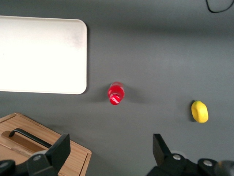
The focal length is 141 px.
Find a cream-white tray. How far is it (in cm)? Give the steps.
Location: (40, 55)
Edges: (41, 92), (44, 18)
Apparent size = sqrt((44 - 41)^2 + (92 - 18)^2) = 74 px
Real size: about 27.1 cm
Depth = focal length * real size / apparent size = 141 * 27.1 / 74 = 51.6 cm
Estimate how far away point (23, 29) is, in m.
0.503
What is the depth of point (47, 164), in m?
0.087
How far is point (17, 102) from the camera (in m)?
0.545
